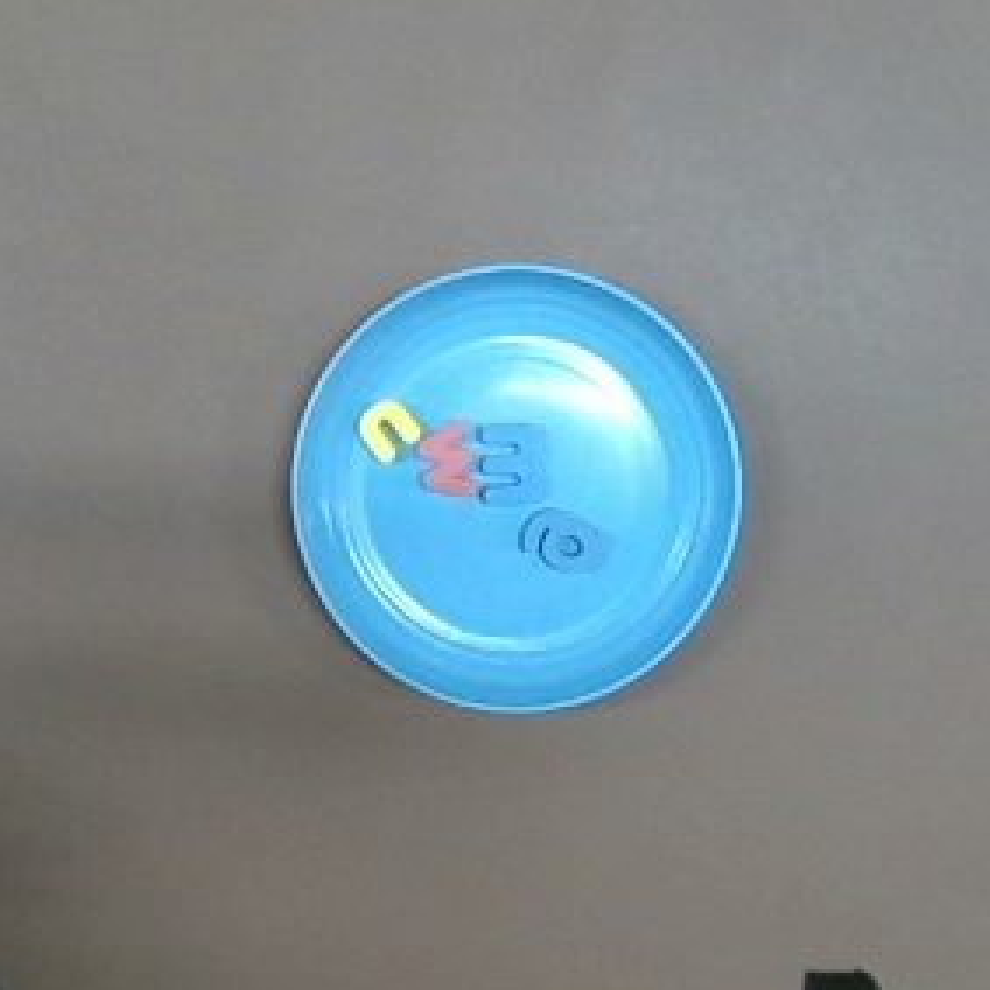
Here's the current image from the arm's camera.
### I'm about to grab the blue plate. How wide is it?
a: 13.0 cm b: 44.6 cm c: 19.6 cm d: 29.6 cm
c

